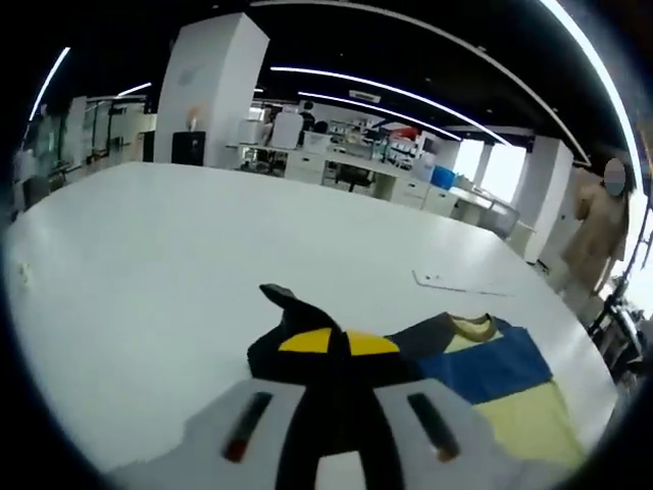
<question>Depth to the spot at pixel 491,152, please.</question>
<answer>It's roughly 463.0 cm from the lens.</answer>
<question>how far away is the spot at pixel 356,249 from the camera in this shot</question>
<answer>Maybe 49.6 cm.</answer>
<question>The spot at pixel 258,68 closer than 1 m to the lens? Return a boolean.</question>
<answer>false</answer>
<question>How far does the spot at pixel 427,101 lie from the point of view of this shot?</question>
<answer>Maybe 394.0 cm.</answer>
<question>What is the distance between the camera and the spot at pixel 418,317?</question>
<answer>Roughly 32.9 cm from the viewpoint.</answer>
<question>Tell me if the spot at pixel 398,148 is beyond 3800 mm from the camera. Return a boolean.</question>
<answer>true</answer>
